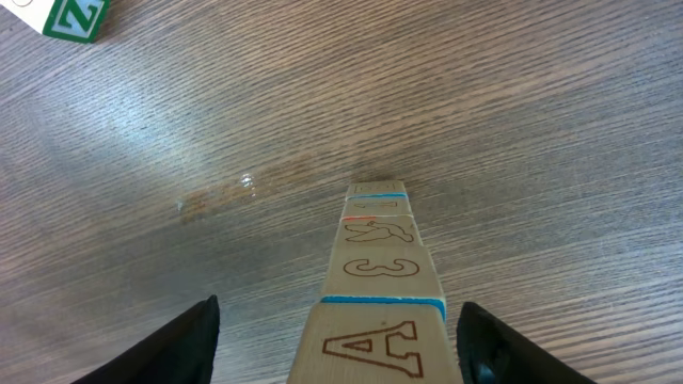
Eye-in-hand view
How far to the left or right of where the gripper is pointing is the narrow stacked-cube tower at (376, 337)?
Right: 0.8 centimeters.

